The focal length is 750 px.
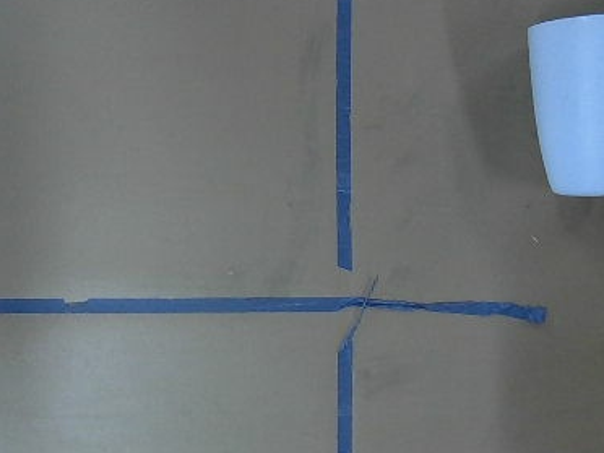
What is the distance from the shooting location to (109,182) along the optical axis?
51.4 cm

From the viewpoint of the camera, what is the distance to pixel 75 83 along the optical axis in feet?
1.681

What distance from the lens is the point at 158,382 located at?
0.516 m

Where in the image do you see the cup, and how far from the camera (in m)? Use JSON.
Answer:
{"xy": [593, 103], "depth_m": 0.447}

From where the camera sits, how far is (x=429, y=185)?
0.513 meters

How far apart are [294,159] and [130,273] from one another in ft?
0.445

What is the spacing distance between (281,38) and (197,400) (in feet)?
0.830

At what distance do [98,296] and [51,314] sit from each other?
34 mm

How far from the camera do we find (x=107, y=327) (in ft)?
1.692

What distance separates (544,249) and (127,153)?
292mm

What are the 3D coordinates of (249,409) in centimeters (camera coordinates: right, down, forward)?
(-3.6, 12.5, 51.6)

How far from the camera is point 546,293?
51.4cm

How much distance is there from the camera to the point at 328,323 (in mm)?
515

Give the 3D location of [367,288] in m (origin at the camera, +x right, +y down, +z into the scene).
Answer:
(0.045, 0.042, 0.514)

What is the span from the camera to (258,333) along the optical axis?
1.690 feet
